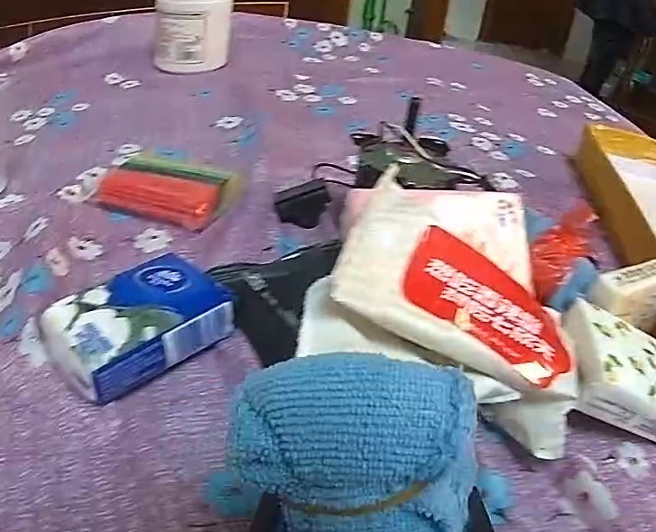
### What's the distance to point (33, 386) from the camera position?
Point (33, 386) sits about 213 millimeters away.

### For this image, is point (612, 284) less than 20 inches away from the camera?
yep

